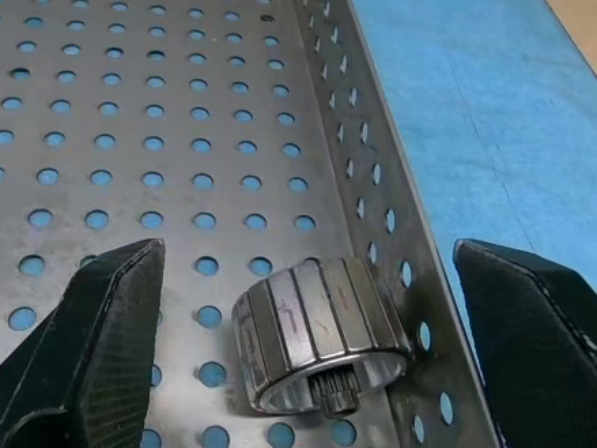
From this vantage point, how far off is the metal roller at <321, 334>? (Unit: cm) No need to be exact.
About 11 centimetres

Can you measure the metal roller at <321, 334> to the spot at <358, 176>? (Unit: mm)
About 59 millimetres

